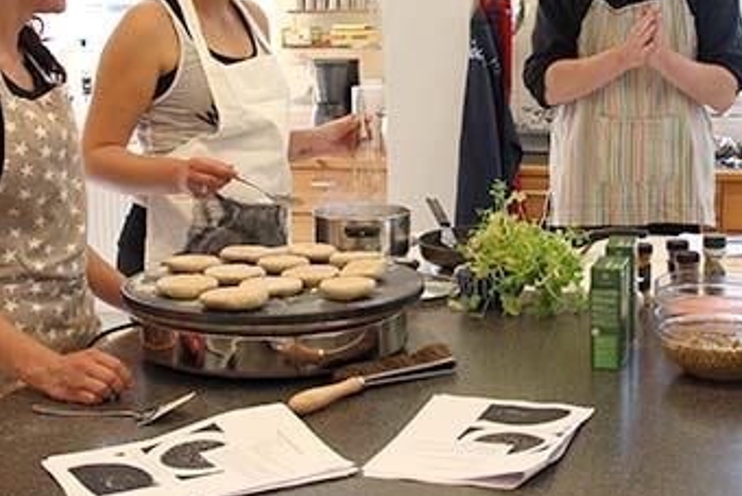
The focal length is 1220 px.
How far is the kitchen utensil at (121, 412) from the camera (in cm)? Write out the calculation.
Edges: (32, 411), (196, 397)
Real span ≈ 20.1 cm
Span in the image = √((196 - 32)² + (411 - 397)²) = 165 px
Depth = focal length × real span / span in the image = 1220 × 20.1 / 165 = 148.6 cm
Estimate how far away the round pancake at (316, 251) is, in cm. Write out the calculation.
Edges: (288, 249), (337, 254)
Real span ≈ 7.5 cm
Span in the image = √((337 - 288)² + (254 - 249)²) = 49 px
Depth = focal length × real span / span in the image = 1220 × 7.5 / 49 = 186.7 cm
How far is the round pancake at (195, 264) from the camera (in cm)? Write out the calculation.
Edges: (163, 263), (221, 262)
Real span ≈ 8.3 cm
Span in the image = √((221 - 163)² + (263 - 262)²) = 58 px
Depth = focal length × real span / span in the image = 1220 × 8.3 / 58 = 174.6 cm
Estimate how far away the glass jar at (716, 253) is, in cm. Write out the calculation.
Edges: (714, 233), (714, 279)
Real span ≈ 7.7 cm
Span in the image = 279 - 233 = 46 px
Depth = focal length × real span / span in the image = 1220 × 7.7 / 46 = 204.2 cm
